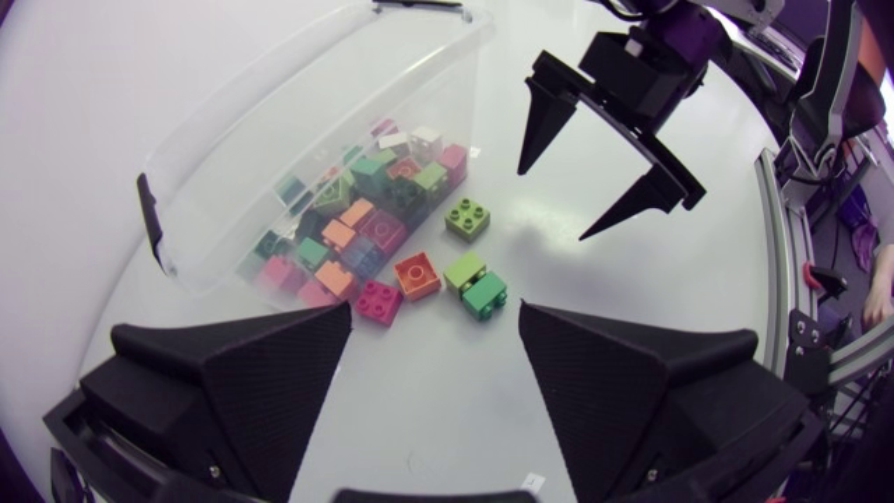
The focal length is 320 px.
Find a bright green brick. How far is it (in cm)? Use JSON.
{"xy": [464, 273], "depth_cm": 25.4}
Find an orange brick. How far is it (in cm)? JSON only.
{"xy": [416, 277], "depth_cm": 27.9}
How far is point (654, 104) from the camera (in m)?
0.14
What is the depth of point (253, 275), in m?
0.16
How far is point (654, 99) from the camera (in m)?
0.13
